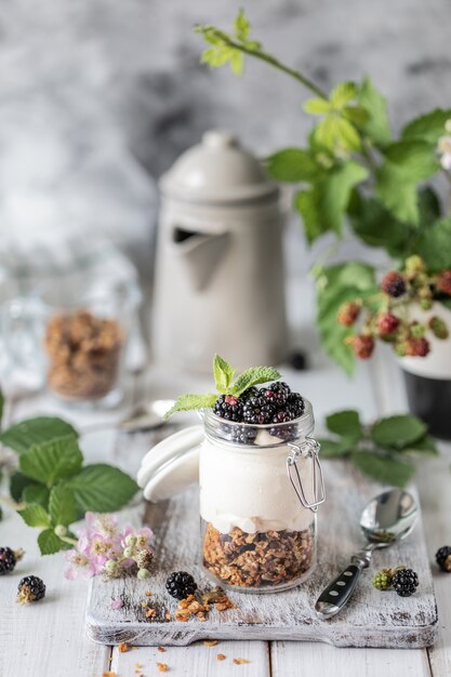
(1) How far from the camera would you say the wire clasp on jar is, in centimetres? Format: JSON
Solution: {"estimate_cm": 106.1}
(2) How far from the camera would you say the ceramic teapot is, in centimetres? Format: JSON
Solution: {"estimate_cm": 134.7}
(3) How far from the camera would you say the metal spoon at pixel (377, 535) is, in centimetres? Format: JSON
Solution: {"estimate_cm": 109.7}
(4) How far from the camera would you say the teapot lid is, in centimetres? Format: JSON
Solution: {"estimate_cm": 133.0}
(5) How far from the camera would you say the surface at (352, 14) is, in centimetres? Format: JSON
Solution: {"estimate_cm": 141.7}
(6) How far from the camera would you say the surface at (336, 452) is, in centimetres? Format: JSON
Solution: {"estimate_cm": 120.7}
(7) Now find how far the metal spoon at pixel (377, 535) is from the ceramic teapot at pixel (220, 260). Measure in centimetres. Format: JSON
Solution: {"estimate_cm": 33.9}
